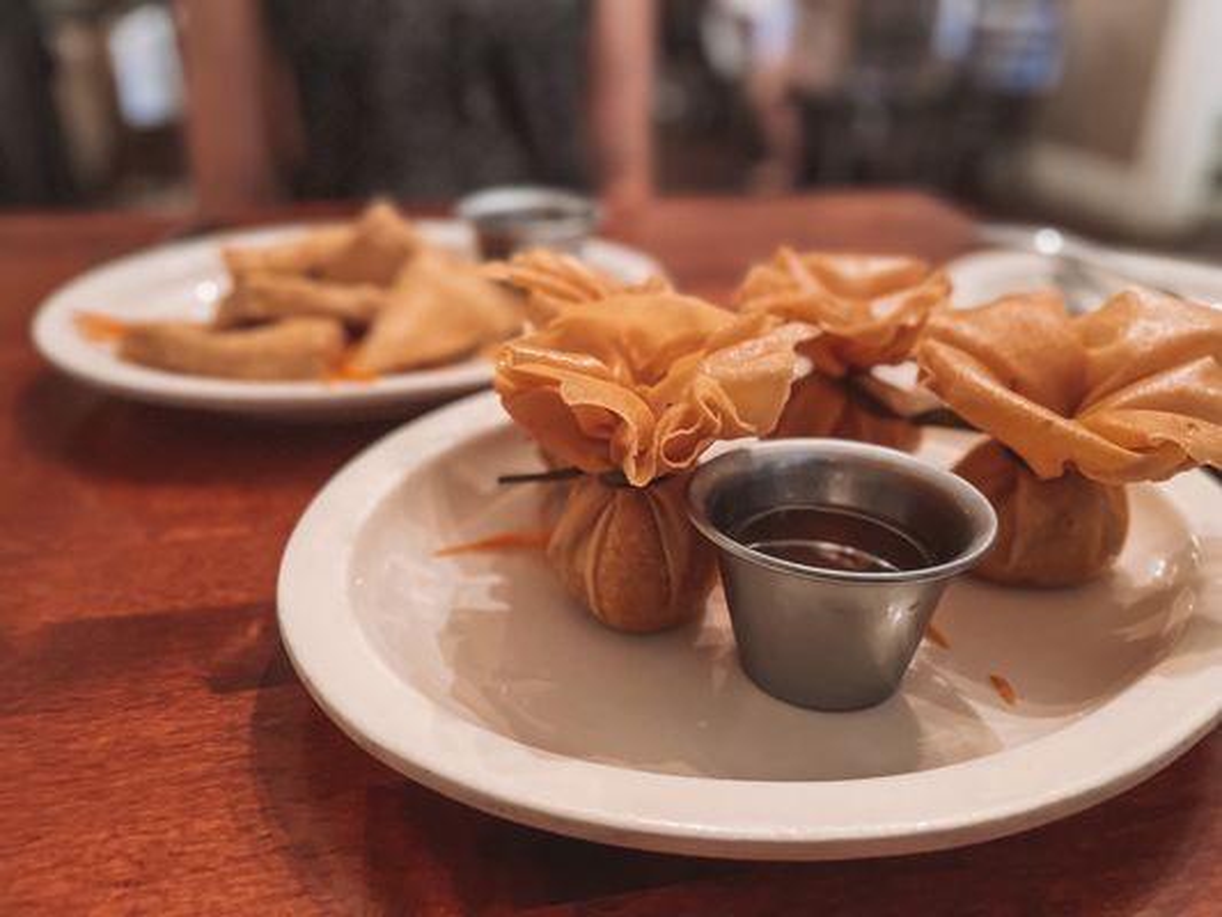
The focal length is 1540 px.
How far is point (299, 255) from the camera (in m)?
0.530
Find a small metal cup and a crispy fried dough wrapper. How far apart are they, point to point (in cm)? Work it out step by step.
Small metal cup: pixel (828, 604), depth ≈ 31.7 cm
Crispy fried dough wrapper: pixel (640, 436), depth ≈ 32.6 cm
Gap in the image plane ≈ 5.2 cm
Depth gap = 32.6 - 31.7 = 0.9 cm
Total distance = sqrt(gap in the image plane^2 + depth gap^2) = sqrt(5.2^2 + 0.9^2) = 5.3 cm
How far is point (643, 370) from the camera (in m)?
0.354
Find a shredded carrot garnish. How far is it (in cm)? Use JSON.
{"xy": [500, 544], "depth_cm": 39.3}
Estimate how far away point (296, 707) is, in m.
0.336
